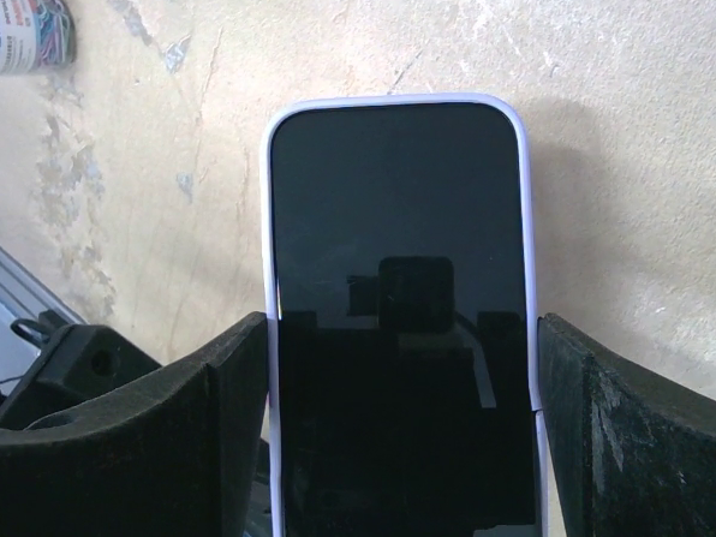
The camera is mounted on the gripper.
Q: Which is farther from the spot the photo was taken from, point <391, 519> or point <609, 424>?
(A) point <391, 519>
(B) point <609, 424>
A: (A) point <391, 519>
Q: Distance from camera to point <495, 284>: does it exceed 8.3 cm?
(A) Yes
(B) No
A: (A) Yes
Q: Point <172, 161> or point <256, 49>: which one is nearer the camera?
(A) point <256, 49>
(B) point <172, 161>
A: (A) point <256, 49>
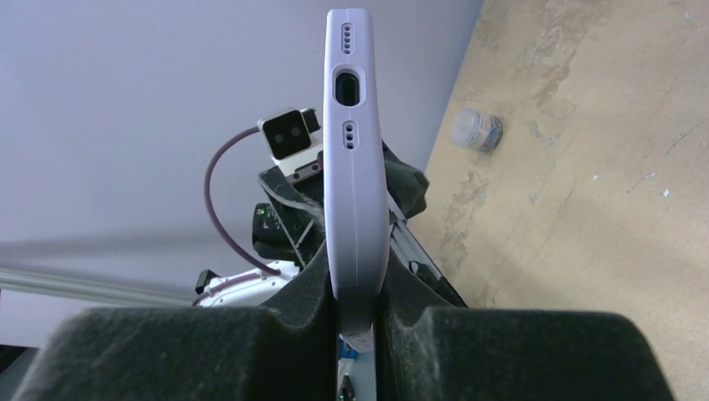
Q: Which is farther from the spot the photo was taken from, point <331, 180> or point <312, 70>?
(A) point <331, 180>
(B) point <312, 70>
A: (B) point <312, 70>
Q: Distance from camera to point <512, 210>: does it exceed 20 cm?
(A) Yes
(B) No
A: (A) Yes
Q: Point <212, 56> or point <561, 225>: which one is nearer the camera?
(A) point <561, 225>
(B) point <212, 56>
A: (A) point <561, 225>
